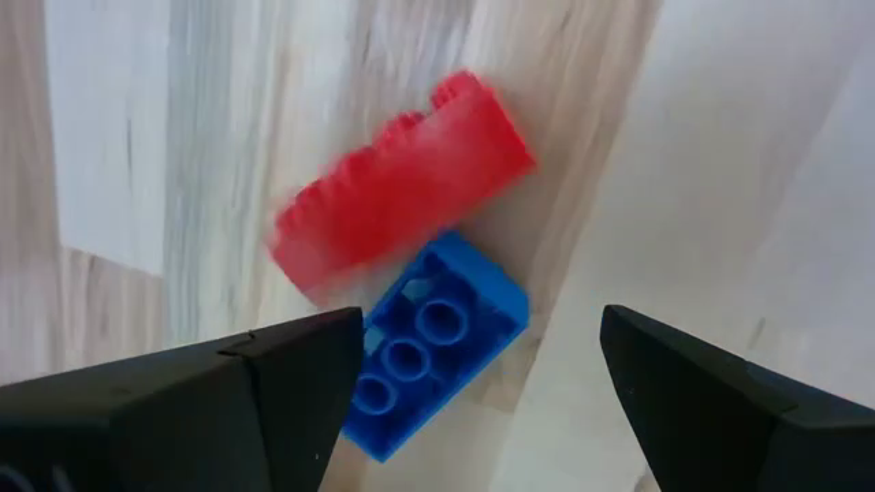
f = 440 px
how should u move the fingers to reach the blue block seen at (431,343) (side, height, depth)
1.3cm left, 1.0cm down, 0.8cm forward.

Side offset from my fingertips to the red block seen at (404,185)?
1.9cm left.

how far away is the red block seen at (404,185) from the camera in this shot
10.7cm.

